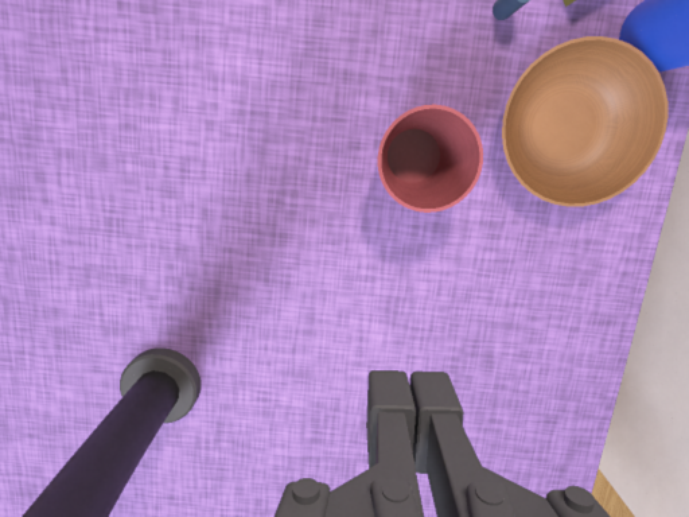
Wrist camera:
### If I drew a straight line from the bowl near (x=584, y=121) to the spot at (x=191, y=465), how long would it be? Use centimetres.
It comes to 60.3 centimetres.

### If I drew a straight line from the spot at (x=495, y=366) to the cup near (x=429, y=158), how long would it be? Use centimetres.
It comes to 25.6 centimetres.

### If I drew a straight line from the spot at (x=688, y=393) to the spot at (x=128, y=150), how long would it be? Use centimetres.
It comes to 98.0 centimetres.

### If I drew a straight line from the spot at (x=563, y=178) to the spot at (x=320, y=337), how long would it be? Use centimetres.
It comes to 31.2 centimetres.

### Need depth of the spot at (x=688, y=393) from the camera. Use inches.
I'd say 32.4 inches.

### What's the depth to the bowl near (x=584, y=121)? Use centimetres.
Depth: 46.4 centimetres.

